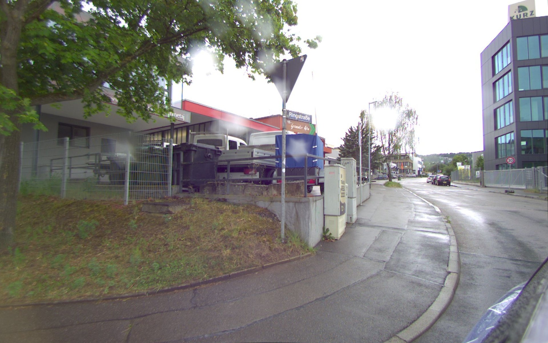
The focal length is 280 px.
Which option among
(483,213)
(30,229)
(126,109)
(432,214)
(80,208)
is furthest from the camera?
(483,213)

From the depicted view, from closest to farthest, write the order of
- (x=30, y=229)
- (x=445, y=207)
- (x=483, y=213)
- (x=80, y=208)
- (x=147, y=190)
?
(x=30, y=229) < (x=80, y=208) < (x=147, y=190) < (x=483, y=213) < (x=445, y=207)

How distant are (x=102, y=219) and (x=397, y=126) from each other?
40158 mm

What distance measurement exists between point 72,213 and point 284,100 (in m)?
5.04

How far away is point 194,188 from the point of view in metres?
7.12

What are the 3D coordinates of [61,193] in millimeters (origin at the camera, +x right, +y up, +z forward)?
(-5390, -639, 7298)

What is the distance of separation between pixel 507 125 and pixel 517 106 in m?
3.30

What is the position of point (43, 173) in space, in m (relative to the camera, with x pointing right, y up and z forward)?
(-6.15, -0.14, 7.69)

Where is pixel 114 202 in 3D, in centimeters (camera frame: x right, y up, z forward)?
(-340, -72, 618)

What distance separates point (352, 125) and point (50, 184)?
38.6 meters

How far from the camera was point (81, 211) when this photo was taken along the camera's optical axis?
6.05 m

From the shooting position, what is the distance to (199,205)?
572cm

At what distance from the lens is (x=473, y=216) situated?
955 cm

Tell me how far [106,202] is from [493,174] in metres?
43.3

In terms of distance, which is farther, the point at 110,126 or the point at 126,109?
the point at 110,126

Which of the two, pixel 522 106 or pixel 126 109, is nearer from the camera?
pixel 126 109

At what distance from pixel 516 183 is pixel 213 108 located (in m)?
32.7

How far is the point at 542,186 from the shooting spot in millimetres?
23704

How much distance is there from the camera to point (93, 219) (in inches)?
220

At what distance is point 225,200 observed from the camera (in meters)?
5.89

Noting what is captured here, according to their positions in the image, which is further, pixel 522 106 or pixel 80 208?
pixel 522 106

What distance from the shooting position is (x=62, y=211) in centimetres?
620

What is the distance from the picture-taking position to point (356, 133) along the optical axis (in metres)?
40.7
